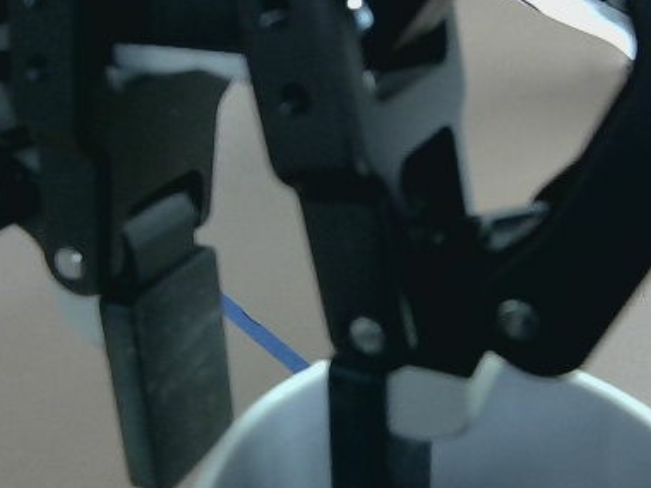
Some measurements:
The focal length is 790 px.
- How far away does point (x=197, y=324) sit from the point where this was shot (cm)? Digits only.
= 15.8
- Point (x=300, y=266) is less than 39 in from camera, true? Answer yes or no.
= Yes.
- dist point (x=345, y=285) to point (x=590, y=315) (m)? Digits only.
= 0.036
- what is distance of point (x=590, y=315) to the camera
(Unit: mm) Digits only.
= 103
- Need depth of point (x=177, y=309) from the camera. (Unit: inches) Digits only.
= 6.0
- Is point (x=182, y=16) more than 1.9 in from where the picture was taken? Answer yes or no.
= Yes.
